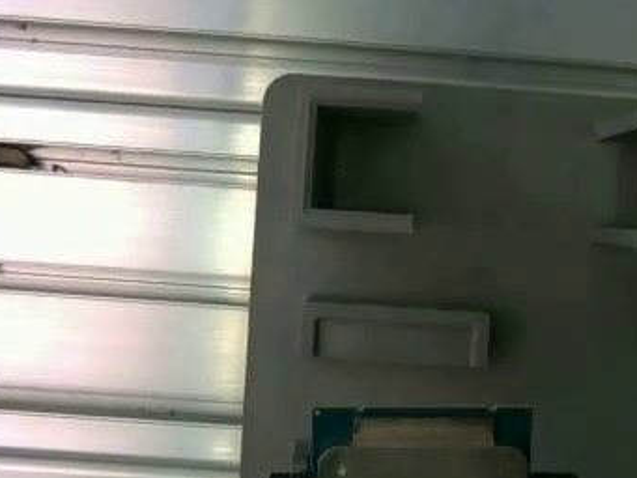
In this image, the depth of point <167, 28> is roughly 24cm.
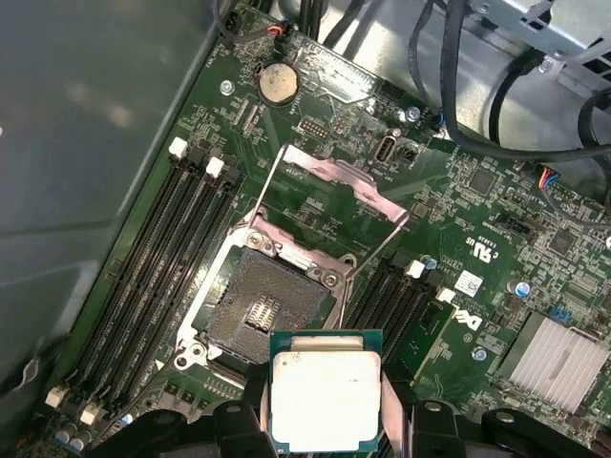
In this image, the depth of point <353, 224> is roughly 21cm.
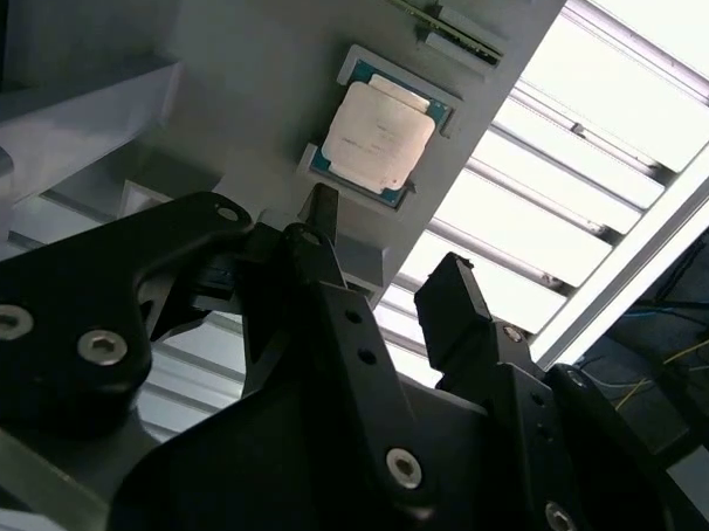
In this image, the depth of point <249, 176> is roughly 24cm.
